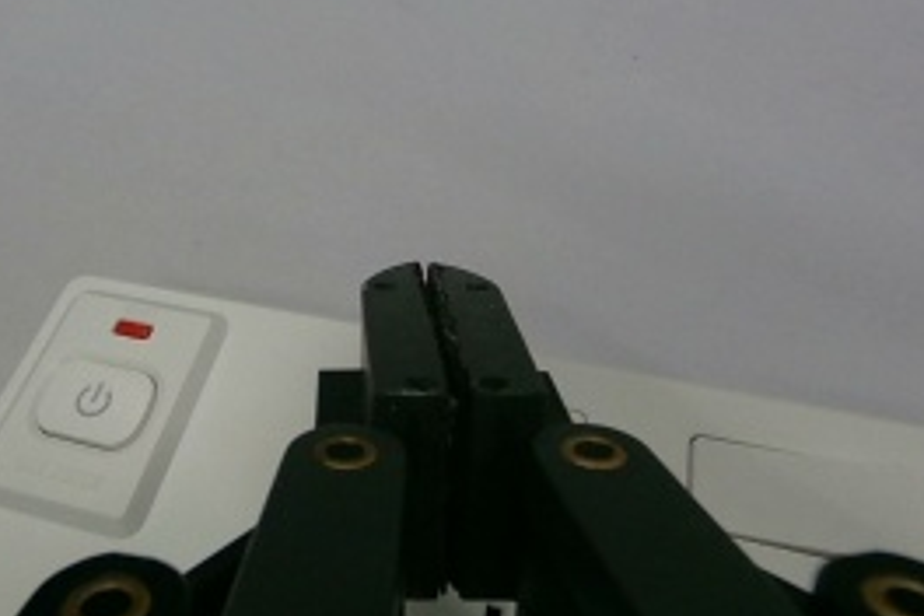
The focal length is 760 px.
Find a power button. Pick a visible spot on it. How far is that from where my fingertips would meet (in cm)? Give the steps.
Where the fingertips would meet: at (418, 338), depth ≈ 11.2 cm
Power button: at (96, 400), depth ≈ 11.7 cm
Ahead = object depth − fingertip depth = 11.7 − 11.2 = 0.5 cm
Right of the fingertips ≈ -4.9 cm
Down from the fingertips ≈ 1.0 cm
Total distance = √(ahead² + right² + down²) = √(0.5² + (-4.9)² + 1.0²) = 5.0 cm
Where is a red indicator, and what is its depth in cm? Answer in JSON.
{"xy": [134, 330], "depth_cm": 12.4}
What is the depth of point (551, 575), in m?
0.07
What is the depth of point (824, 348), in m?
0.14
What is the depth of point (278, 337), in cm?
12.2
